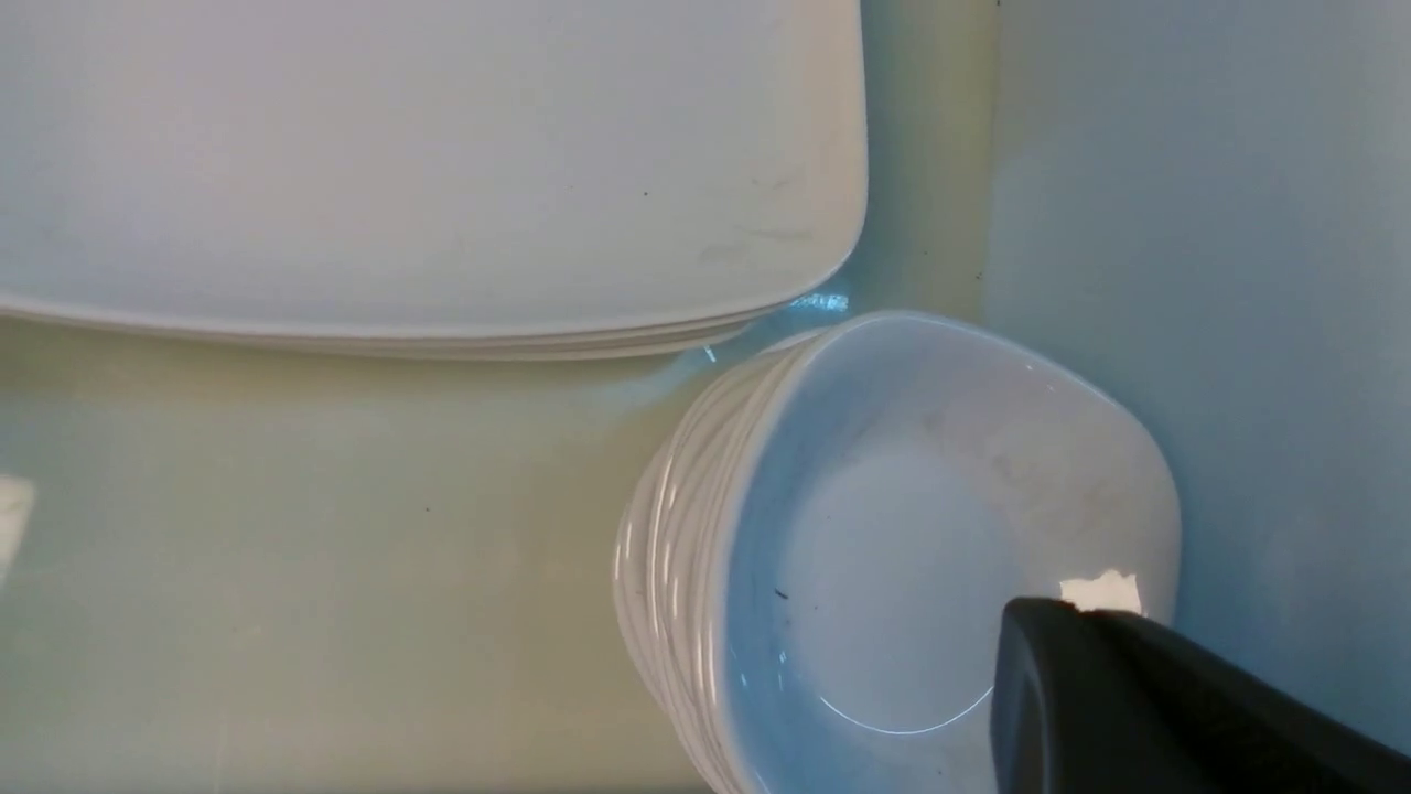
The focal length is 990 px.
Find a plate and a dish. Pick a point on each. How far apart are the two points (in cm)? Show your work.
Plate: pixel (419, 164), depth ≈ 24.8 cm
Dish: pixel (883, 530), depth ≈ 25.2 cm
Offset in the image plane ≈ 14.8 cm
Depth offset = 25.2 − 24.8 = 0.4 cm
Distance = √(offset in the image plane² + depth offset²) = √(14.8² + 0.4²) = 14.8 cm
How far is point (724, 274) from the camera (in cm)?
26.5
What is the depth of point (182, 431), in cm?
24.9
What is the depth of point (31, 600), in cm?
23.3
